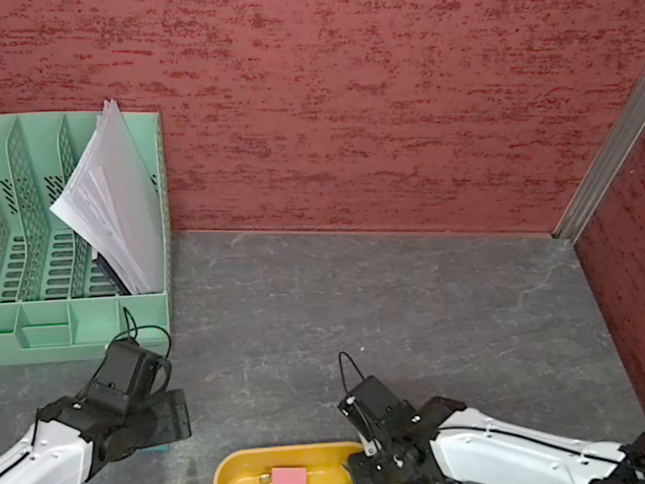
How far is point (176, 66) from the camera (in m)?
0.979
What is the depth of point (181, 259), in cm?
119.2
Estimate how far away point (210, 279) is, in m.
1.162
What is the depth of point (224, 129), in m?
1.077
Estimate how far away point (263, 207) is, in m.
1.226
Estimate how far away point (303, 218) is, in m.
1.243
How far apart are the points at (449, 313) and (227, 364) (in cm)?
42.0
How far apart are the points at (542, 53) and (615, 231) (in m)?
0.372
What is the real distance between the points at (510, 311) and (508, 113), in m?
0.352
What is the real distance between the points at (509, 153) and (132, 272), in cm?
71.8
